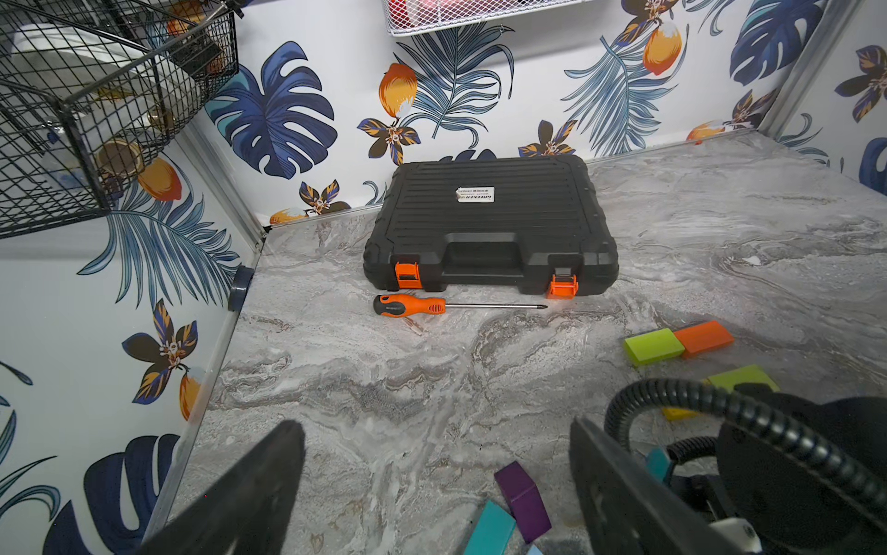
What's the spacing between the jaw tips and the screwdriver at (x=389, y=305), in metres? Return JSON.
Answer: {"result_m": 0.376}
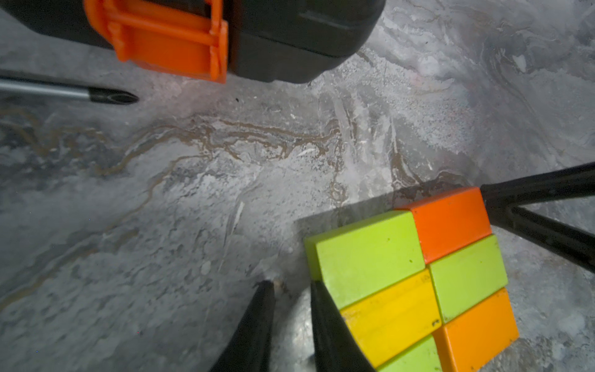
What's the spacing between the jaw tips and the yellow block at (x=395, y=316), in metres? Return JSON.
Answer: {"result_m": 0.049}
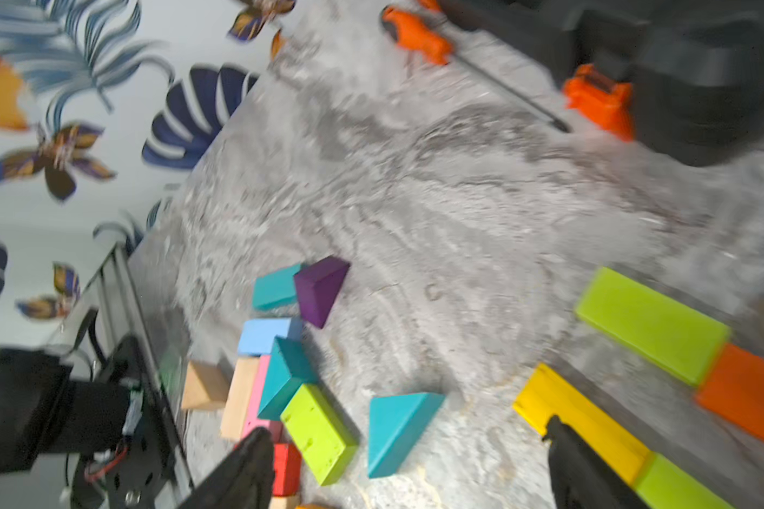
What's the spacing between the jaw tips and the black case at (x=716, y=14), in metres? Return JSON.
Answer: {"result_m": 0.205}
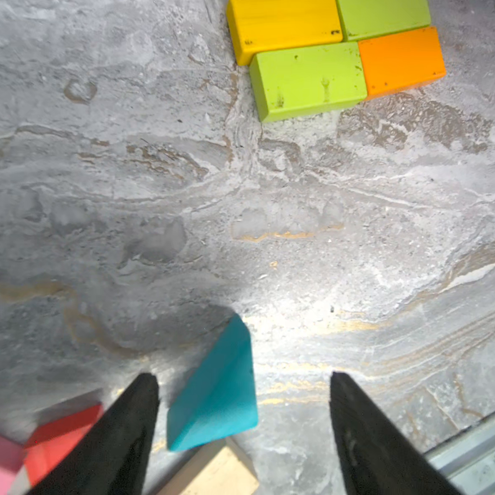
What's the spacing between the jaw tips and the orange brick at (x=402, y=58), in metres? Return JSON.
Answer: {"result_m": 0.183}
